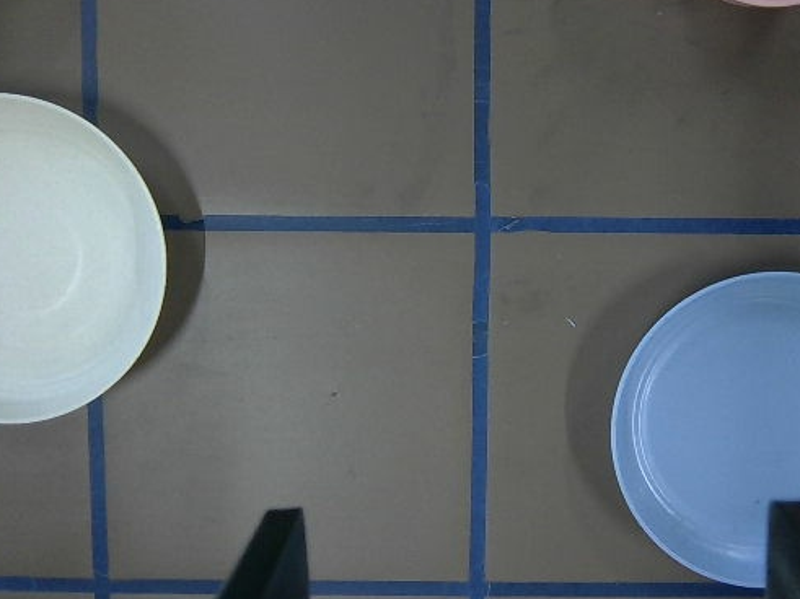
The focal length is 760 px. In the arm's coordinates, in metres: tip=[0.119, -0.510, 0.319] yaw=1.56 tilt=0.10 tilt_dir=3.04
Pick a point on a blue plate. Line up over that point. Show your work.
Blue plate: at (774, 386)
Spot straight below the gripper: (492, 334)
Error right in the image ≈ 0.179 m
Error up in the image ≈ -0.038 m
Image right, in the arm's axes = (cos(yaw), sin(yaw)) = (cos(1.56), sin(1.56)) = (0.011, 1.000)
Image up, in the arm's axes = (-sin(yaw), cos(yaw)) = (-1.000, 0.011)
Move = error right × image right + error up × image up = 0.179 × (0.011, 1.000) + (-0.038) × (-1.000, 0.011) = (0.040, 0.179) m
New position = tip + move = (0.119, -0.510) + (0.040, 0.179) = (0.159, -0.331) m
Distance to move = √(0.040² + 0.179²) = 0.183 m
Lined up before the move (within 0.02 m)? 0.183 ≥ 0.02, so no
